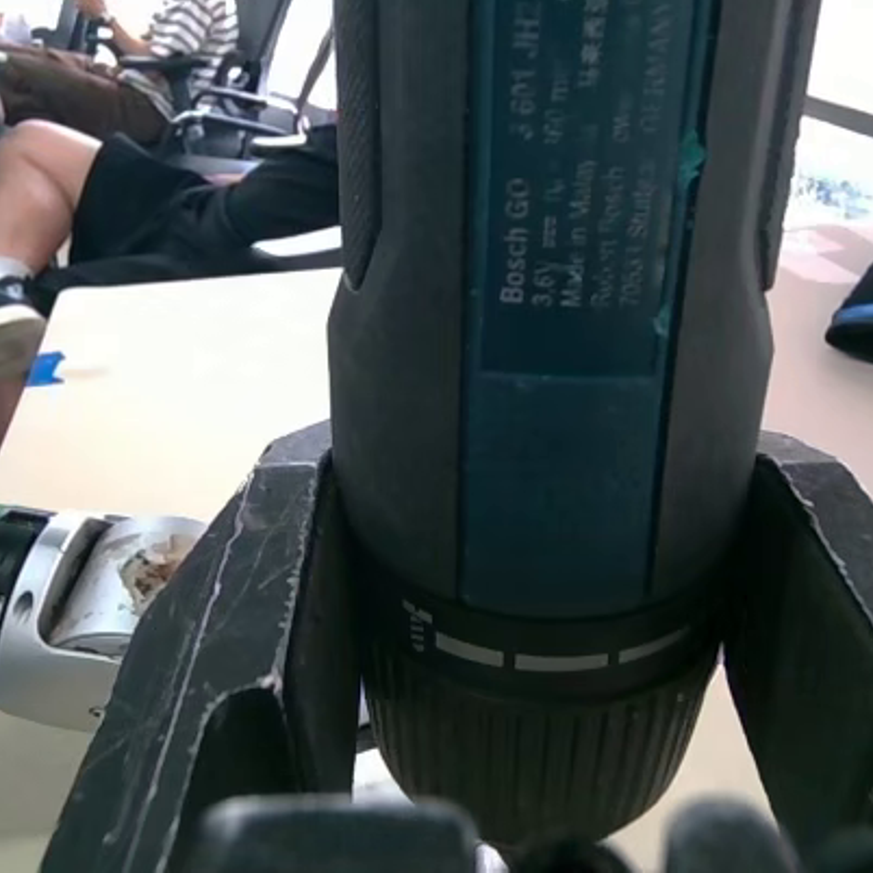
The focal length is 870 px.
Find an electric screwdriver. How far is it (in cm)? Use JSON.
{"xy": [563, 209], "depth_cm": 5.9}
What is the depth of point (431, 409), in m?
0.06
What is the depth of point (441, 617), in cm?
7.1
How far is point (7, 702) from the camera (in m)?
0.23
